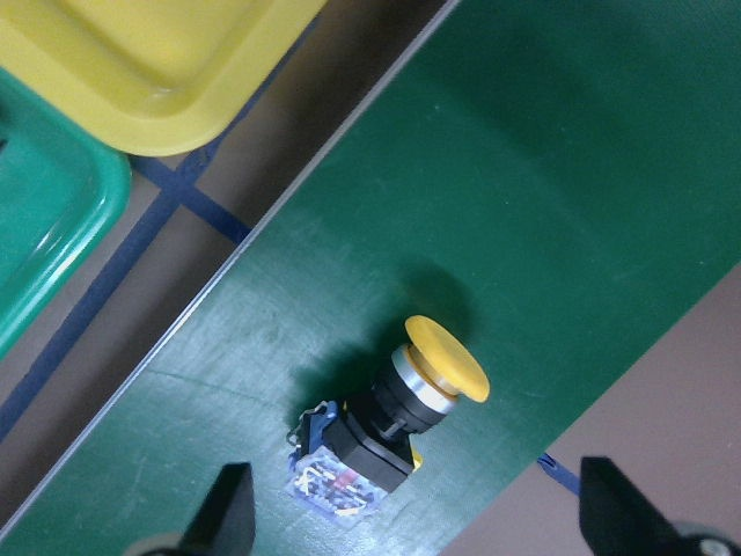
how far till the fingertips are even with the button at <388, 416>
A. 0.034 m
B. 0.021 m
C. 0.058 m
A.

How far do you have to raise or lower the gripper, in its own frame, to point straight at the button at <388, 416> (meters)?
up: 0.004 m

